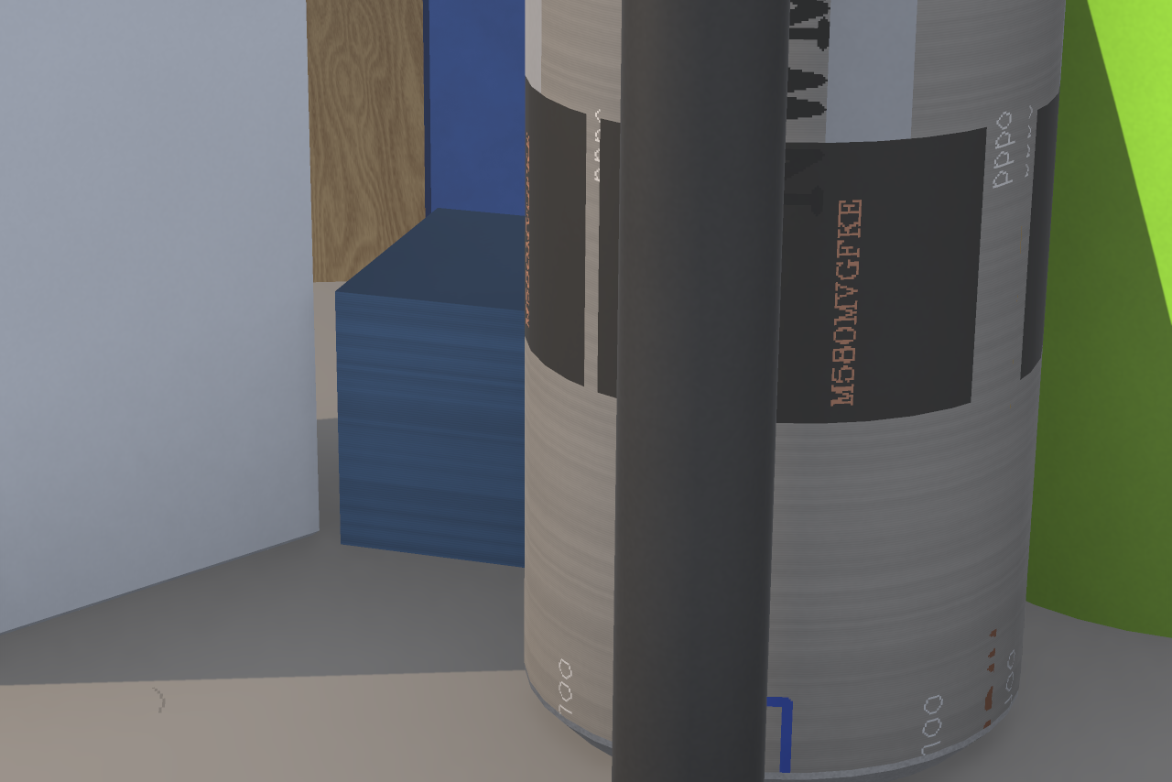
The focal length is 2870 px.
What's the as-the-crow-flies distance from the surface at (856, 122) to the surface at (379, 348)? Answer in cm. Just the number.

11.4

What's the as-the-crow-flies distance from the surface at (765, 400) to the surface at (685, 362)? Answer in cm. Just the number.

1.1

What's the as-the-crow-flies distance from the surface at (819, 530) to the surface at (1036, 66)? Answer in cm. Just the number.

6.0

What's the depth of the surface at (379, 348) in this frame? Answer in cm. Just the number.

41.9

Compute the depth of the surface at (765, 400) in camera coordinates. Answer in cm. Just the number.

31.0

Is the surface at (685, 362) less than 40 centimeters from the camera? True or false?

True

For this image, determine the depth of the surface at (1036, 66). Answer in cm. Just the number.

33.8

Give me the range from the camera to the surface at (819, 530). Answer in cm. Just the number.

34.2

